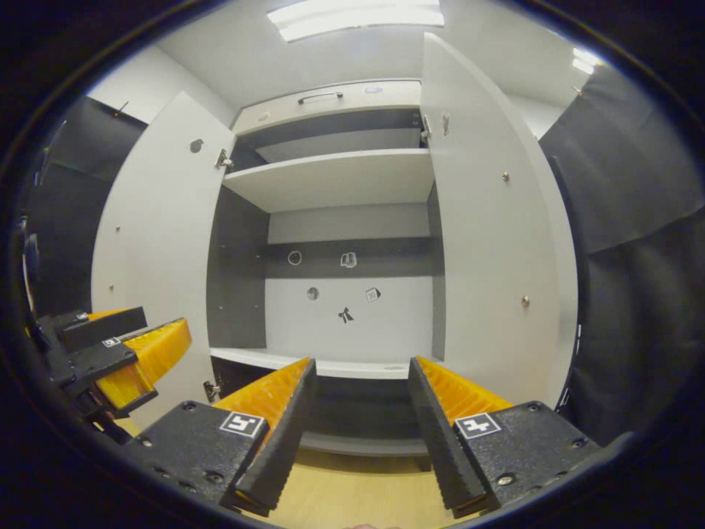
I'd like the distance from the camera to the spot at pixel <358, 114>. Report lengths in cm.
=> 45.6 cm
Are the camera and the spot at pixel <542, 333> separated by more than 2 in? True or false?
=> True
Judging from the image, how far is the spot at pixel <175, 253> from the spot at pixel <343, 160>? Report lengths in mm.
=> 403 mm
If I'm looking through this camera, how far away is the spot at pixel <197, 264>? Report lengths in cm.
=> 43.9 cm
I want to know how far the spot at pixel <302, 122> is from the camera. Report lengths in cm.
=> 48.1 cm
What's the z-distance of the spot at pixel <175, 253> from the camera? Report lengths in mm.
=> 375 mm
